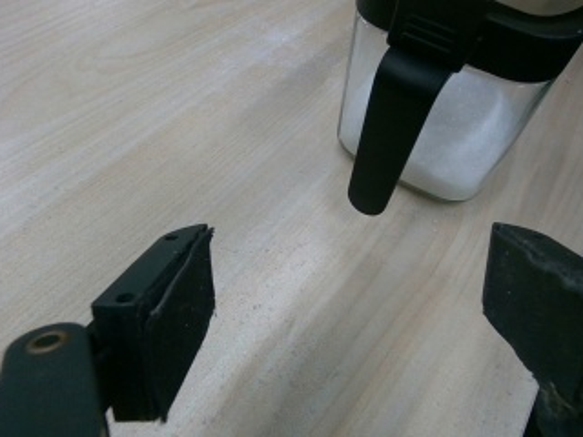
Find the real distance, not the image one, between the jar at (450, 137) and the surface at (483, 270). About 56 millimeters, straight-line.
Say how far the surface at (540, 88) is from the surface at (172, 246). About 125 millimeters apart.
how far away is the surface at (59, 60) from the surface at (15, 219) About 104 millimeters apart.
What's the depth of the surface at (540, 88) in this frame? The camera is 126 millimeters from the surface at (540, 88).
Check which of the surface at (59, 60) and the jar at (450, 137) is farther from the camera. The surface at (59, 60) is further away.
